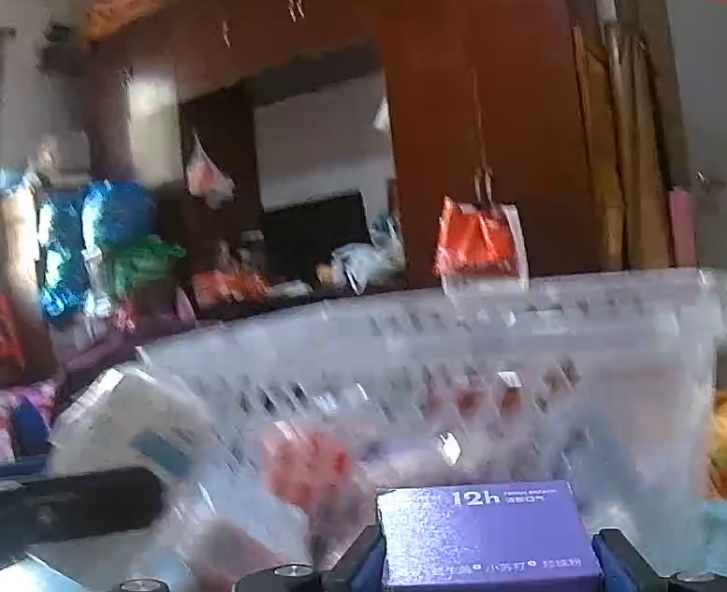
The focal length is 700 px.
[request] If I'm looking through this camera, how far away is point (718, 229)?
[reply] Approximately 2.41 m
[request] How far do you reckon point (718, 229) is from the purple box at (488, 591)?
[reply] Approximately 2.67 m
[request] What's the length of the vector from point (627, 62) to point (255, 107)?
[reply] Approximately 1.95 m
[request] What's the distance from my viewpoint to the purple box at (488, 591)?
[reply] Approximately 0.11 m
